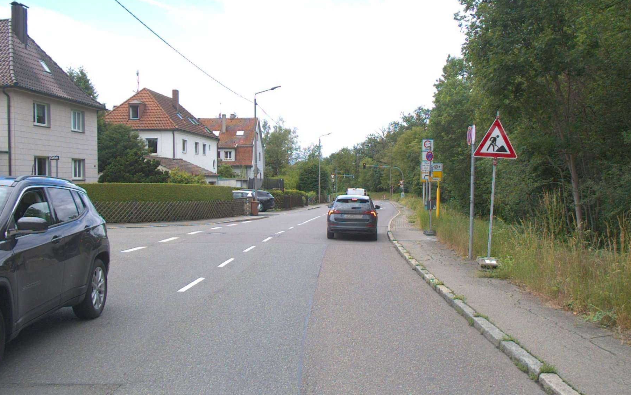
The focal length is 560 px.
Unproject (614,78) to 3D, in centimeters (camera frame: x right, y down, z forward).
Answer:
(825, -310, 1554)

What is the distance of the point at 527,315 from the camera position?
7.01m

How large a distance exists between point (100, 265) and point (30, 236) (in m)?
1.92

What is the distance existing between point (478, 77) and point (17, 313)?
1590cm

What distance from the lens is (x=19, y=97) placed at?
94.7ft

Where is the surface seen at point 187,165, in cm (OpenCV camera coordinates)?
(-1037, -247, 4575)

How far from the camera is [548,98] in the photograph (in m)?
17.2

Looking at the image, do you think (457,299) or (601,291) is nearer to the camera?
(601,291)

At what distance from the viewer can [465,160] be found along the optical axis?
4518cm

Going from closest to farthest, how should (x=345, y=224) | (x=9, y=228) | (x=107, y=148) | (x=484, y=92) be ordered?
(x=9, y=228), (x=484, y=92), (x=345, y=224), (x=107, y=148)

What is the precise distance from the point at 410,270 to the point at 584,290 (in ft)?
15.5

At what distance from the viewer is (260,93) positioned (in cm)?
3781

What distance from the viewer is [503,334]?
6087 mm

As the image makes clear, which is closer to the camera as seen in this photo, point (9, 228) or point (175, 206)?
point (9, 228)

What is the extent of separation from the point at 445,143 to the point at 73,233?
41737 millimetres

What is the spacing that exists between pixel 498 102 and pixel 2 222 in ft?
49.3

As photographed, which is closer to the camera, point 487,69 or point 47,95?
point 487,69

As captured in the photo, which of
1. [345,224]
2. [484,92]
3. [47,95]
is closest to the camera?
[484,92]

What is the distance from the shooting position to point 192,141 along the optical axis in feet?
183

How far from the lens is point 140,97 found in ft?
178

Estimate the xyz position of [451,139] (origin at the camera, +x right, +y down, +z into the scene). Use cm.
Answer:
(1151, -471, 4793)

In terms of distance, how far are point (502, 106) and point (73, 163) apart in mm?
26330

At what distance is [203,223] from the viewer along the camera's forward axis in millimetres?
27298
